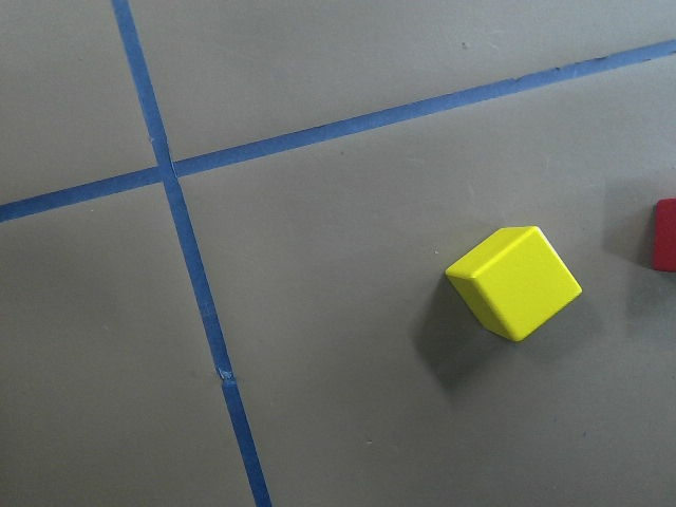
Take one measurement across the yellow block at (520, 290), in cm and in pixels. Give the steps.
Physical size: about 6.1 cm
Edges: (484, 241), (544, 321)
Size in the image = sqrt((544 - 484)^2 + (321 - 241)^2) = 100 px
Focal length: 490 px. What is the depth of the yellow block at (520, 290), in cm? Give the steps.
Depth = focal length * physical size / size in the image = 490 * 6.1 / 100 = 29.9 cm
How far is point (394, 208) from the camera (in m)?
0.319
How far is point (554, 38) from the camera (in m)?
0.327
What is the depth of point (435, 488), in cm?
32.9
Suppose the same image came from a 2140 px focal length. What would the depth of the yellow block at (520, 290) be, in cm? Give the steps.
Depth = focal length * physical size / size in the image = 2140 * 6.1 / 100 = 130.5 cm
